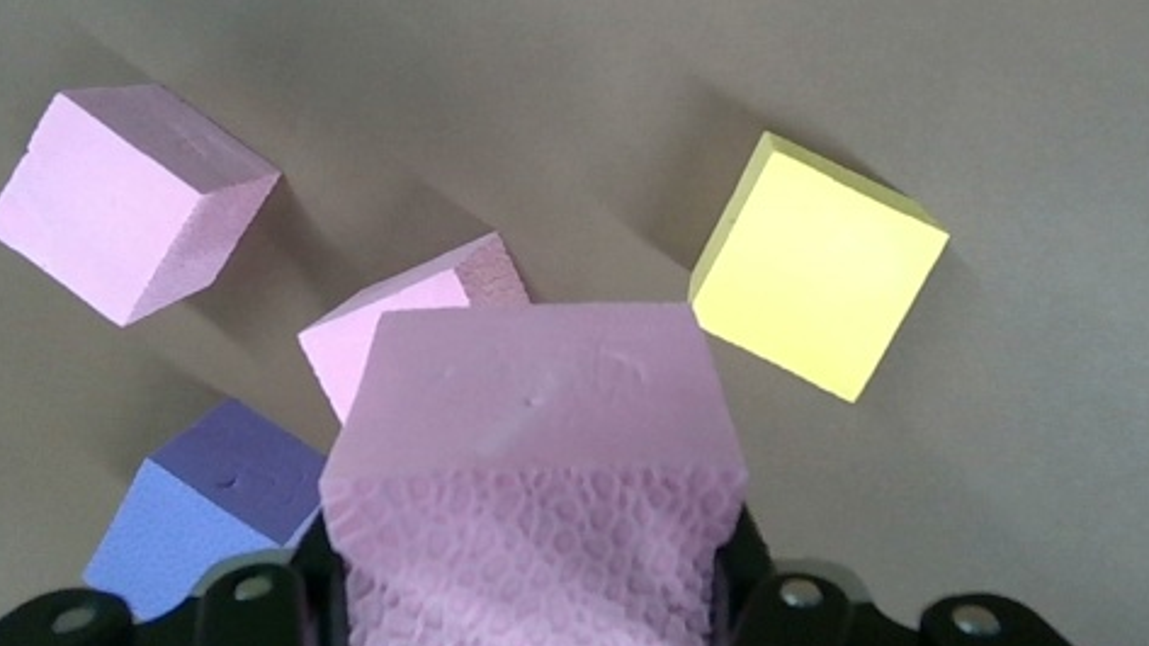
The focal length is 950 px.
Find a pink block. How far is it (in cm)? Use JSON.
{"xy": [132, 197], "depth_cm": 32.3}
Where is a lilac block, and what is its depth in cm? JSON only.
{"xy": [535, 472], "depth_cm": 12.3}
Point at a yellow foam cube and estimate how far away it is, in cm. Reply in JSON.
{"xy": [817, 261], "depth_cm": 29.4}
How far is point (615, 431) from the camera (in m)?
0.132
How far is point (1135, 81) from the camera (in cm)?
33.0
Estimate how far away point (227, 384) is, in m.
0.396
